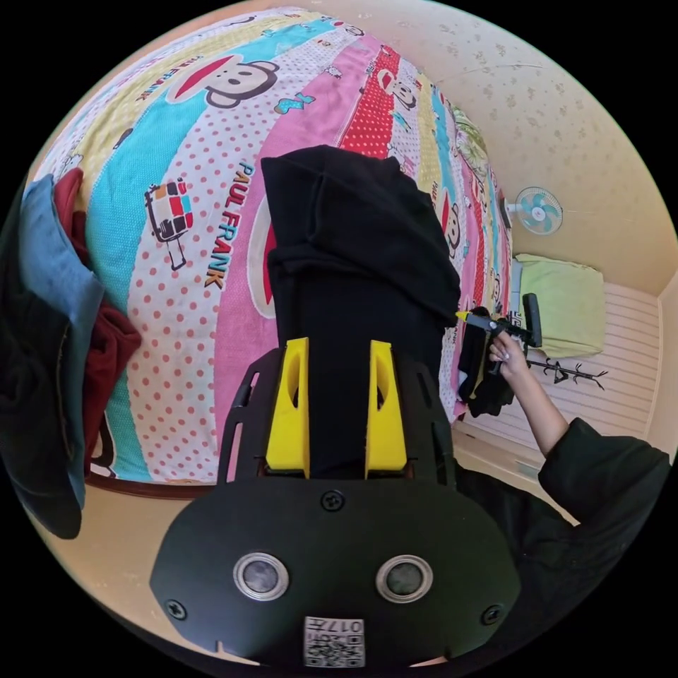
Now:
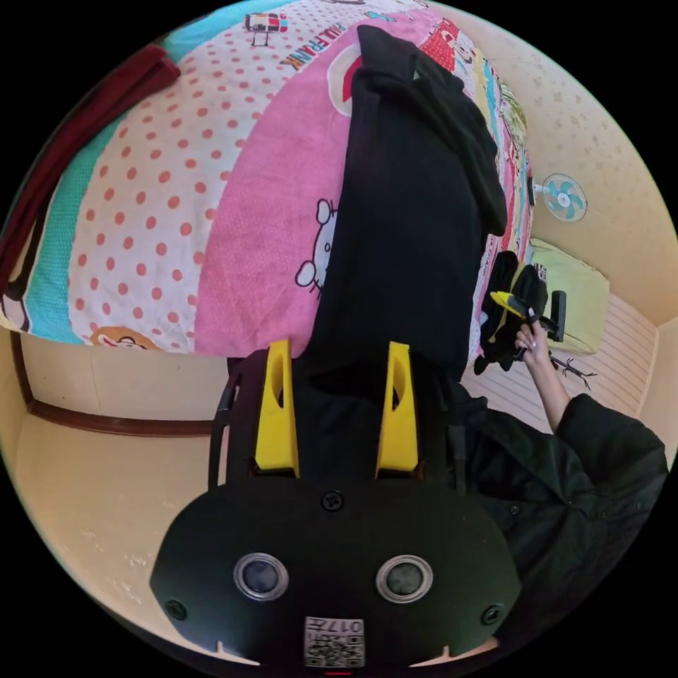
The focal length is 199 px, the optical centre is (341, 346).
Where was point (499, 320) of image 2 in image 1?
[477, 375]
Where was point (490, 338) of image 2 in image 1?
[471, 395]
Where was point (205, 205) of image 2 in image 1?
[209, 428]
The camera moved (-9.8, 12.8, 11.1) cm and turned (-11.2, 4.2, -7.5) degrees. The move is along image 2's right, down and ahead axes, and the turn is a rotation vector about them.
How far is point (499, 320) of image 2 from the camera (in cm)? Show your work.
In image 1: (477, 375)
Lens distortion: too large to triangulate
Depth ≈ 50.1 cm
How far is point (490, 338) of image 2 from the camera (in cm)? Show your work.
In image 1: (471, 395)
Lens distortion: too large to triangulate
Depth ≈ 53.3 cm
